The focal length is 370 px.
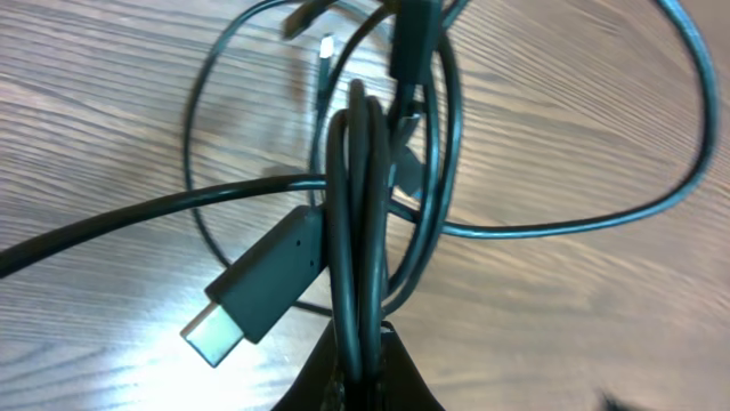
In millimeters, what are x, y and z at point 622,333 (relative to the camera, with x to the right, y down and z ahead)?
(324, 162, 464)

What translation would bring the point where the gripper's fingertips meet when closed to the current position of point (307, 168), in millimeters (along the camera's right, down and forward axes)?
(-43, -62, 184)

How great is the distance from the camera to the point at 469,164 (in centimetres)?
32.9

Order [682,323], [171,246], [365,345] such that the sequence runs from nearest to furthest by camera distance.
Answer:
[365,345] → [171,246] → [682,323]

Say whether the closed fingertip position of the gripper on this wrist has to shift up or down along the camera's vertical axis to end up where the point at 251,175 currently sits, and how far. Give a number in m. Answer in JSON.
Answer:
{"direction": "up", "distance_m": 0.056}

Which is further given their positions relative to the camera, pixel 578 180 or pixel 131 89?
pixel 578 180

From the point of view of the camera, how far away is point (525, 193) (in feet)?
1.18

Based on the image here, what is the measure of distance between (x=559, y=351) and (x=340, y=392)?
454 mm

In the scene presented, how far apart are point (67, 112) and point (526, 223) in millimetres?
377

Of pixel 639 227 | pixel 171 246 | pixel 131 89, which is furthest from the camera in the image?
pixel 639 227

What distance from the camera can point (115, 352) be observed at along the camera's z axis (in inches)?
10.28

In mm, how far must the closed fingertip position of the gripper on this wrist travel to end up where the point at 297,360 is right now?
245

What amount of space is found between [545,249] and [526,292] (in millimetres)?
50

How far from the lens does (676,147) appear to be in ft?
1.39

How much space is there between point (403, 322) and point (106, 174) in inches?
10.27

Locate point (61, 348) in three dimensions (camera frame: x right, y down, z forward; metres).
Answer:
(-0.207, 0.097, 0.248)

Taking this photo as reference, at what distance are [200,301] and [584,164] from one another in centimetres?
38.0

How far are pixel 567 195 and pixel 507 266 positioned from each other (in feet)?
0.32

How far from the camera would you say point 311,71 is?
0.872ft

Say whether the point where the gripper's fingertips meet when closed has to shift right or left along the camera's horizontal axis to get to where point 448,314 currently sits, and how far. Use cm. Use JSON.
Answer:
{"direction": "right", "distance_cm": 8.1}

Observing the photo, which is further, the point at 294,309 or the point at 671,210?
the point at 671,210

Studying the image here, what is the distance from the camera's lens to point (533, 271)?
38.5 cm

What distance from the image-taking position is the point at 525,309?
39.4 cm

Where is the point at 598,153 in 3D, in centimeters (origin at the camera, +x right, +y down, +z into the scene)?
(24.0, -5.4, 38.1)

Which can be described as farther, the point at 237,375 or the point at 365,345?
the point at 237,375

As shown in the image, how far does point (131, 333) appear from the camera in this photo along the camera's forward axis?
26.2 cm

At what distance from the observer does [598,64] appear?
356mm
